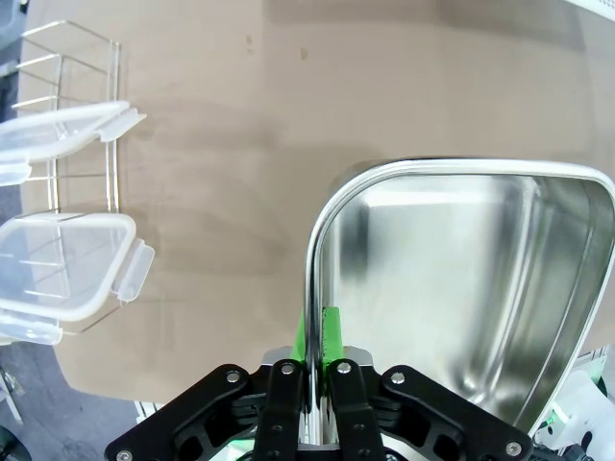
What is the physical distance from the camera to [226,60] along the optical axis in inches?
12.75

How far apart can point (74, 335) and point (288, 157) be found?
368 millimetres

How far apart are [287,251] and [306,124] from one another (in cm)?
13.2

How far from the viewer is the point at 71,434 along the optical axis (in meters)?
1.46

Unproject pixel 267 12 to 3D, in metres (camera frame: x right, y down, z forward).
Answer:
(-0.041, -0.231, 0.314)

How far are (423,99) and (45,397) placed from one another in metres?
2.21

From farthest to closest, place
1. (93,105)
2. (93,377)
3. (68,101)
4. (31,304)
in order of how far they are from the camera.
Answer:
(93,377) → (68,101) → (93,105) → (31,304)

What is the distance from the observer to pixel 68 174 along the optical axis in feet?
1.12

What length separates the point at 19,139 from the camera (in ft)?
1.03

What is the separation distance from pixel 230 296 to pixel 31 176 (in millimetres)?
303

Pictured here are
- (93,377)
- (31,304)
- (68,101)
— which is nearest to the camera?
(31,304)

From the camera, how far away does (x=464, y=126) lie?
341 mm

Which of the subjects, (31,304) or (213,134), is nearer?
(31,304)

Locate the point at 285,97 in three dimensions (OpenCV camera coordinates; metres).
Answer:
(-0.021, -0.136, 0.333)

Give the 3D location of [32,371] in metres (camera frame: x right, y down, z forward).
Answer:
(-1.518, 0.767, 1.383)

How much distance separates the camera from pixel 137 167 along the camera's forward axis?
344 millimetres

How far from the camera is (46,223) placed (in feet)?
1.02

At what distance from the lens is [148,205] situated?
1.155 ft

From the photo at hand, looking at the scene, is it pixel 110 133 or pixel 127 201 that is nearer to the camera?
pixel 110 133

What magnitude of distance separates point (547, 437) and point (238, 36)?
95.0 centimetres

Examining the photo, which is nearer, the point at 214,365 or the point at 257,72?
the point at 257,72

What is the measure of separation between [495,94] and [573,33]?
0.19 m

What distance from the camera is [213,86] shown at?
32.9 centimetres
